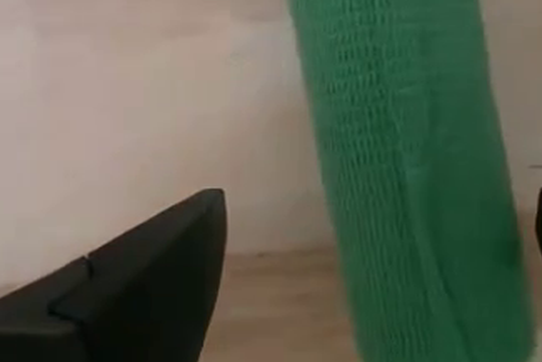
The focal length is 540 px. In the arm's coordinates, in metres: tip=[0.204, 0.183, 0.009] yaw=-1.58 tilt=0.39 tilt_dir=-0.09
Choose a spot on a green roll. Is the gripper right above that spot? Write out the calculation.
Green roll: at (407, 114)
Where the gripper would land: (390, 213)
Gap right in the picture ≈ 0.002 m
Gap up in the picture ≈ 0.020 m
Picture right, in the arm's axes = (cos(yaw), sin(yaw)) = (cos(-1.58), sin(-1.58)) = (-0.009, -1.000)
Picture up, in the arm's axes = (-sin(yaw), cos(yaw)) = (1.000, -0.009)
Move = gap right × picture right + gap up × picture up = 0.002 × (-0.009, -1.000) + 0.020 × (1.000, -0.009) = (0.020, -0.002) m
Goal = tip + move = (0.204, 0.183) + (0.020, -0.002) = (0.224, 0.181) m
Length of the move = √(0.020² + (-0.002)²) = 0.02010 m
Lined up (within 0.02 m)? 0.02010 ≥ 0.02, so no
